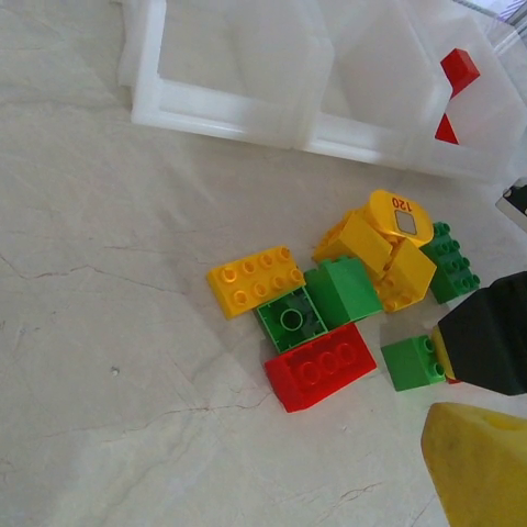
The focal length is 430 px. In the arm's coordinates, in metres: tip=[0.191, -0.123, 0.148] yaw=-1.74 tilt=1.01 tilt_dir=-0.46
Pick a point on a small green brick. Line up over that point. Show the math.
Small green brick: at (412, 365)
Going straight down, the gripper lands at: (85, 465)
Offset right in the image ≈ 0.201 m
Offset up in the image ≈ 0.062 m
Image right, in the arm's axes = (cos(yaw), sin(yaw)) = (cos(-1.74), sin(-1.74)) = (-0.168, -0.986)
Image up, in the arm's axes = (-sin(yaw), cos(yaw)) = (0.986, -0.168)
Move = offset right × image right + offset up × image up = 0.201 × (-0.168, -0.986) + 0.062 × (0.986, -0.168) = (0.027, -0.209) m
Target = tip + move = (0.191, -0.123) + (0.027, -0.209) = (0.218, -0.332) m
Length of the move = √(0.027² + (-0.209)²) = 0.211 m
Lined up before moving (within 0.02 m)? 0.211 ≥ 0.02, so no
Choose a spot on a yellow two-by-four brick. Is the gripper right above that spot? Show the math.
Yellow two-by-four brick: at (258, 279)
Going straight down, the gripper lands at: (85, 465)
Offset right in the image ≈ 0.092 m
Offset up in the image ≈ 0.108 m
Image right, in the arm's axes = (cos(yaw), sin(yaw)) = (cos(-1.74), sin(-1.74)) = (-0.168, -0.986)
Image up, in the arm's axes = (-sin(yaw), cos(yaw)) = (0.986, -0.168)
Move = offset right × image right + offset up × image up = 0.092 × (-0.168, -0.986) + 0.108 × (0.986, -0.168) = (0.091, -0.109) m
Target = tip + move = (0.191, -0.123) + (0.091, -0.109) = (0.282, -0.232) m
Length of the move = √(0.091² + (-0.109)²) = 0.142 m
Lined up (within 0.02 m)? 0.142 ≥ 0.02, so no
